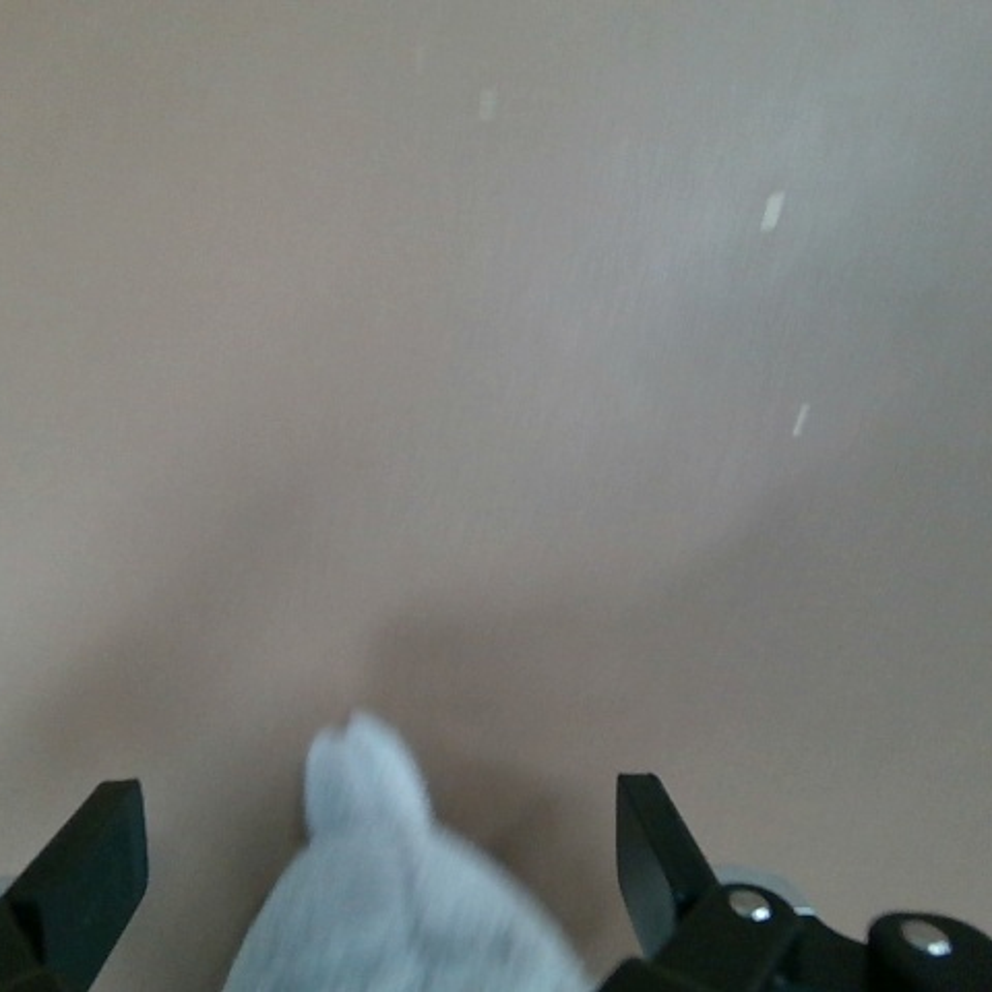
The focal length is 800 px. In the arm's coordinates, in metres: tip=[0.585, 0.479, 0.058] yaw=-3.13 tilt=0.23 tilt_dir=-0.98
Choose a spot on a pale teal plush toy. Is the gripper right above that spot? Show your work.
Pale teal plush toy: pixel (391, 904)
Where the gripper would land: (420, 732)
Error right in the picture ~ 0.000 m
Error up in the picture ~ -0.027 m
Picture right, in the arm's axes = (cos(yaw), sin(yaw)) = (cos(-3.13), sin(-3.13)) = (-1.000, -0.012)
Picture up, in the arm's axes = (-sin(yaw), cos(yaw)) = (0.012, -1.000)
Move = error right * picture right + error up * picture up = 0.000 * (-1.000, -0.012) + (-0.027) * (0.012, -1.000) = (0.000, 0.027) m
Goal = tip + move = (0.585, 0.479) + (0.000, 0.027) = (0.585, 0.506) m
Distance to move = sqrt(0.000**2 + 0.027**2) = 0.027 m
Lined up (within 0.02 m)? 0.027 >= 0.02, so no
